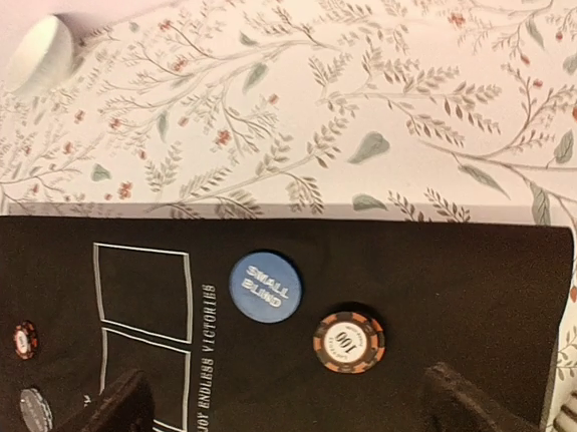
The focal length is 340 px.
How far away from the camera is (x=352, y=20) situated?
255 mm

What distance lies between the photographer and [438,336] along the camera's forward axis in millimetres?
188

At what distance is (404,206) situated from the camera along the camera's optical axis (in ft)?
0.708

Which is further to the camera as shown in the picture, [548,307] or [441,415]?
[548,307]

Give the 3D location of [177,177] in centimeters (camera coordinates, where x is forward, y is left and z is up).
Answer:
(27.4, 9.3, 3.2)

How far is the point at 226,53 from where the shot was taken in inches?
11.28

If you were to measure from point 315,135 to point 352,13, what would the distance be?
0.122 m

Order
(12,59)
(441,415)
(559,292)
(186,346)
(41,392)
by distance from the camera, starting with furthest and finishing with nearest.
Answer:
(12,59) > (41,392) > (186,346) > (559,292) > (441,415)

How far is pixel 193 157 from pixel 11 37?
424mm

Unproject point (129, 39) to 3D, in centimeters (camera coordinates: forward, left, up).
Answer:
(34.0, 18.8, 21.0)

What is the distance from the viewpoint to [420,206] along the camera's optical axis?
0.213 m

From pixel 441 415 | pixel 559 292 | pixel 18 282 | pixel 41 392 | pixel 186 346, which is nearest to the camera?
pixel 441 415

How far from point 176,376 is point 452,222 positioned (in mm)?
226

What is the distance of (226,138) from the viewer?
26.7 centimetres

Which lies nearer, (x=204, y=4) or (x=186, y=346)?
(x=186, y=346)

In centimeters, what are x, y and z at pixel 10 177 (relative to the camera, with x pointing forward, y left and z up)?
(37.3, 39.4, 5.4)

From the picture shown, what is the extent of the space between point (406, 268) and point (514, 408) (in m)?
0.123

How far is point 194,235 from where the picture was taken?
238 mm

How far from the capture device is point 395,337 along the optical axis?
19.6 cm

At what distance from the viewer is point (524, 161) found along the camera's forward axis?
7.69 inches

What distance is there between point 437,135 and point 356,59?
88mm

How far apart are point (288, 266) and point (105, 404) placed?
0.503 ft
